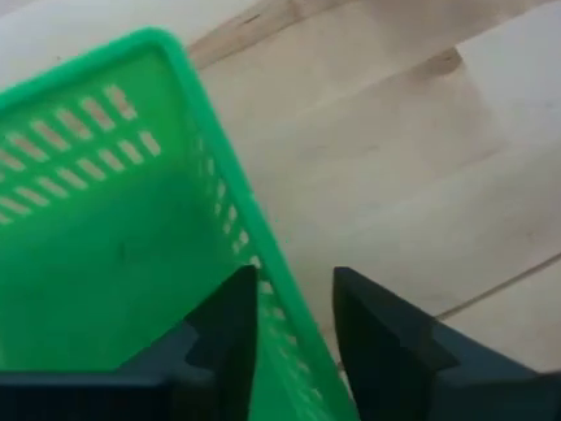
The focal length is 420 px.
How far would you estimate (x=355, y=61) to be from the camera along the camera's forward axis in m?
0.151

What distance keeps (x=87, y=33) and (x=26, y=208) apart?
69 mm

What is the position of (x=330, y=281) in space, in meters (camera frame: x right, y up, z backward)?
(0.016, -0.023, -0.140)

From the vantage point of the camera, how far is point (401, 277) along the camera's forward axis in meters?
0.141

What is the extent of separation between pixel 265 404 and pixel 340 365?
2.7 centimetres

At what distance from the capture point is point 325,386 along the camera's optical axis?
3.35 inches

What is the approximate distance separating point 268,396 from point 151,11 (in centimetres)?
14.1

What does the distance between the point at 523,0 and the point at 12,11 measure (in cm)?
18.9

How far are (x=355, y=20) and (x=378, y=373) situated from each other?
0.409 ft

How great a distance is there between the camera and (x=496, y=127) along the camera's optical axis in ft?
0.490

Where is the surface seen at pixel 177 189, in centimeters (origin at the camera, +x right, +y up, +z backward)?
(-3.4, 0.7, -13.8)

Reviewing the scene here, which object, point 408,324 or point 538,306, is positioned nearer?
point 408,324

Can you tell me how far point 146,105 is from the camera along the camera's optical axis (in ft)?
0.350

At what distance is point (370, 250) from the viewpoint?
0.142 meters

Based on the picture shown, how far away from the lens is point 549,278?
0.143m

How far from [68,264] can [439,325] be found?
0.383 feet

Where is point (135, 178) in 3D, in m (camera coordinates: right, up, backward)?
(-0.048, 0.011, -0.137)

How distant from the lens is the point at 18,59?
14.8 centimetres

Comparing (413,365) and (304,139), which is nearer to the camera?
(413,365)

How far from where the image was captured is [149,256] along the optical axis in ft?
0.450

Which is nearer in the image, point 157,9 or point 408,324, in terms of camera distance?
point 408,324
